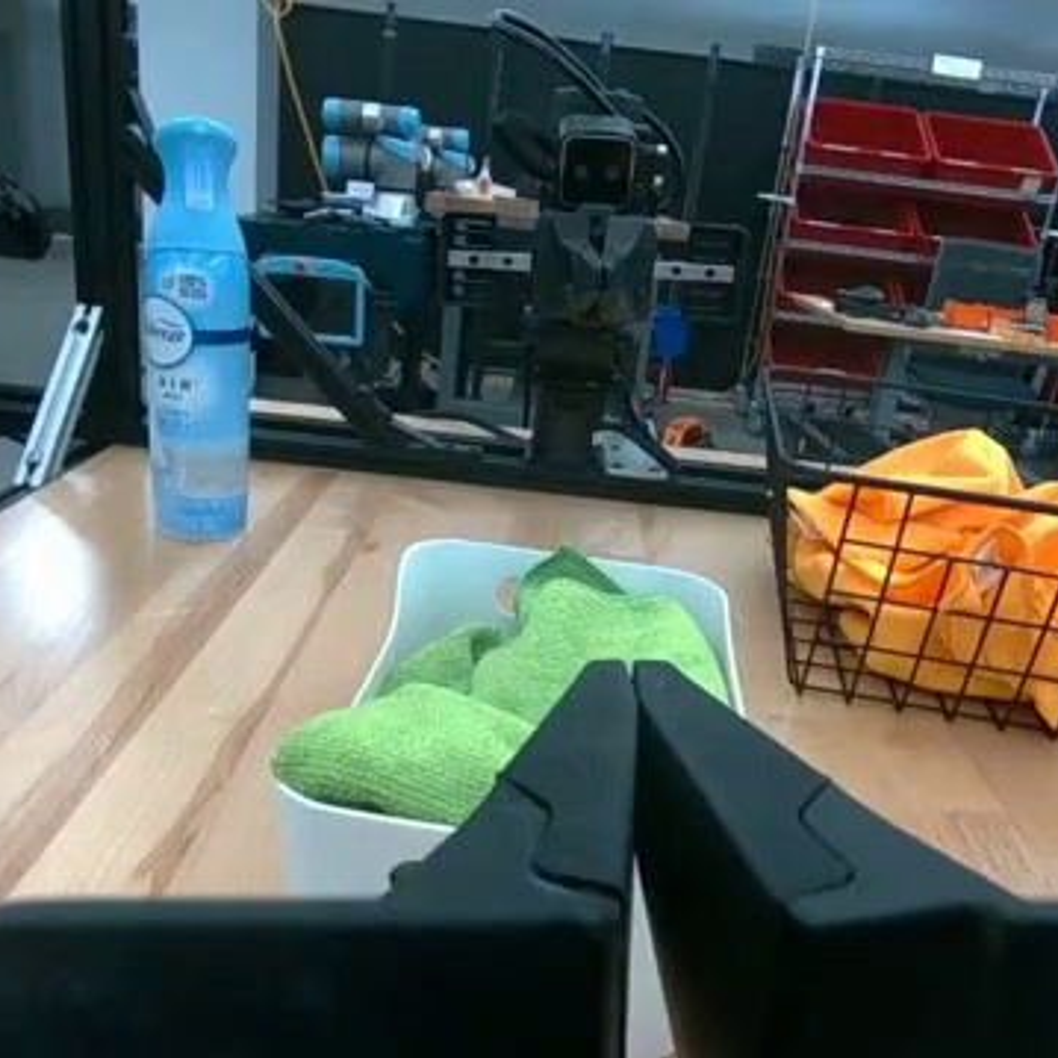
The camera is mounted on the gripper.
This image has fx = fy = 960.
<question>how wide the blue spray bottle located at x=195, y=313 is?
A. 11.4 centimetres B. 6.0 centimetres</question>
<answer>B</answer>
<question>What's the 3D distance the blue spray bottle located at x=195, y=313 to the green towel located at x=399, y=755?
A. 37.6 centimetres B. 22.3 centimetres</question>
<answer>A</answer>
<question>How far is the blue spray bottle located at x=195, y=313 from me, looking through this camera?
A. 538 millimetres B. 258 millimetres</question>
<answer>A</answer>
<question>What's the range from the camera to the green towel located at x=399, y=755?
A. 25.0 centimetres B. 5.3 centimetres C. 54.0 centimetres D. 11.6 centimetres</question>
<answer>A</answer>
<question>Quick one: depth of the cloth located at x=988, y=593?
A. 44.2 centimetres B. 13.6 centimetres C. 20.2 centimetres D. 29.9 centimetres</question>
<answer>A</answer>
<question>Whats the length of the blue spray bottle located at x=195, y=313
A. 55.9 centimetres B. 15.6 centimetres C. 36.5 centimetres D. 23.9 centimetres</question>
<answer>D</answer>
